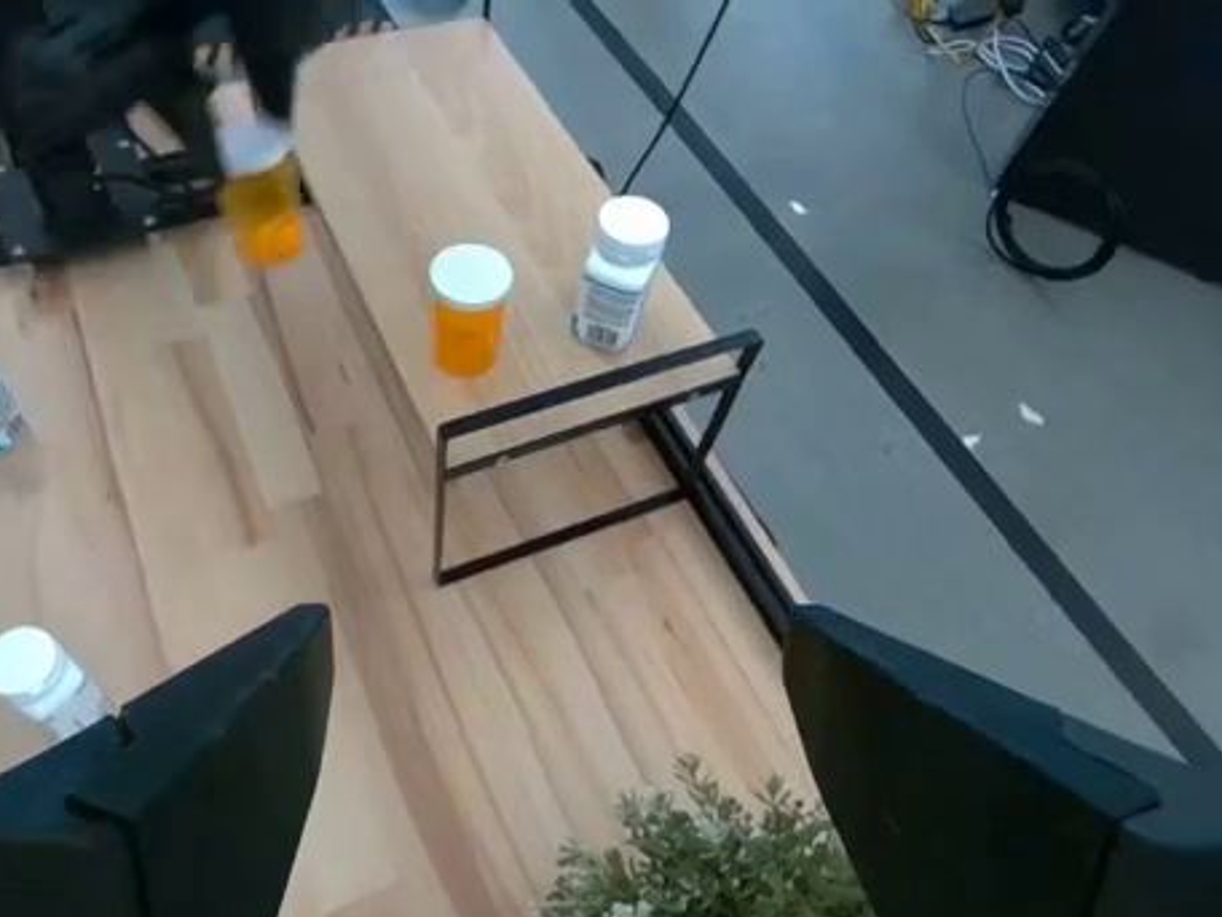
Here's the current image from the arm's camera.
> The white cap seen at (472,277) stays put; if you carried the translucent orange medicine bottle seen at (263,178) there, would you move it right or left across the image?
right
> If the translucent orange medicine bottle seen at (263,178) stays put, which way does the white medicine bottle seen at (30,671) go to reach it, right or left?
right
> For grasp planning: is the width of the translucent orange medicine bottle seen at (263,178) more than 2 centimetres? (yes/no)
yes
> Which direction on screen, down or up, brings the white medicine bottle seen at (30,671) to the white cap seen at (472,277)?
up
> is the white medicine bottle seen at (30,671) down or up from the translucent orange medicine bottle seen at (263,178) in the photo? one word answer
down
